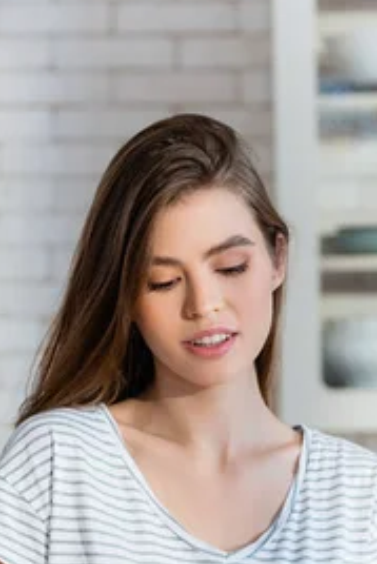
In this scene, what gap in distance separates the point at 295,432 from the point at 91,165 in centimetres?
185

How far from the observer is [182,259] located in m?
2.05

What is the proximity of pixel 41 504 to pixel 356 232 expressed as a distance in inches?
66.2

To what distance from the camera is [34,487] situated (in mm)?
2052

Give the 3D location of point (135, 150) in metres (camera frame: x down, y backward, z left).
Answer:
(-0.15, -2.11, 0.06)

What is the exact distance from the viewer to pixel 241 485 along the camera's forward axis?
2128 mm

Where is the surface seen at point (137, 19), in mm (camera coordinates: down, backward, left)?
(-548, -3997, 106)

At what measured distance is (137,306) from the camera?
6.76ft

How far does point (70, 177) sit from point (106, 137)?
0.37ft

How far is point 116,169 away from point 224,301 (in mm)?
202

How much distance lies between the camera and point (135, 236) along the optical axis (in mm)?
2053

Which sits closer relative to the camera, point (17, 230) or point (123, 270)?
point (123, 270)

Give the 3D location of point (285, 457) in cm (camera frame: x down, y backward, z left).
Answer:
(20, -217, -11)

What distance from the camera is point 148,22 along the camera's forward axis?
13.1 feet

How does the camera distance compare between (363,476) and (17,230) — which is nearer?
(363,476)

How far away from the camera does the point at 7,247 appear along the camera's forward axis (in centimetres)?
398

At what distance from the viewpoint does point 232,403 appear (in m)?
2.19

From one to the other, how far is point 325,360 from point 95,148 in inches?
29.0

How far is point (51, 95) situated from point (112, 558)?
2.10 meters

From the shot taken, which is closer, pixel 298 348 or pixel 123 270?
pixel 123 270

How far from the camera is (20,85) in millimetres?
4002
